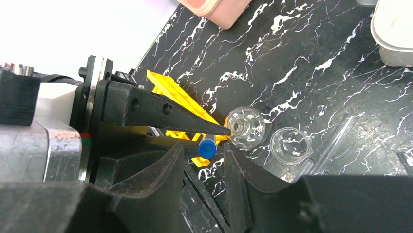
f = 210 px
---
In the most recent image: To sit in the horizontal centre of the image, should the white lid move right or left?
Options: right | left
left
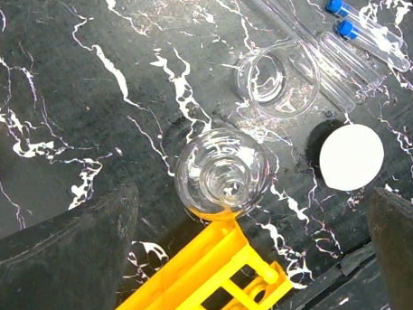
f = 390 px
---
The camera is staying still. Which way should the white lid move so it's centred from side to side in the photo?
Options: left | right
left
